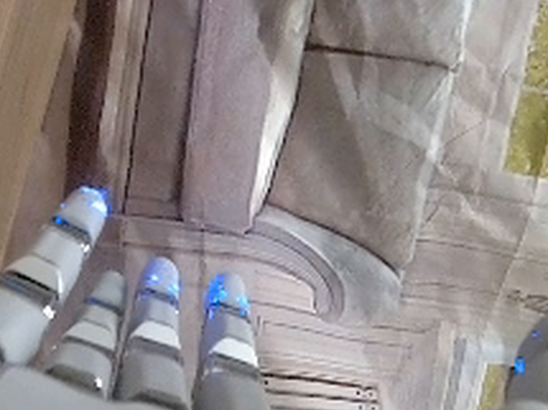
How far is the point at (245, 14) from where the picture was taken?
0.590m

What's the depth of the point at (342, 230) in this frame?
0.600m

Camera-to-point at (345, 375) range?
0.568m

Would you say the point at (8, 189) is behind the point at (373, 115), depth-wise, from the camera's view? (Y/N)
N

Guess how far the point at (113, 54) is from the lens.
0.542m

How far from the point at (245, 14) is the point at (113, 54)?
0.139m

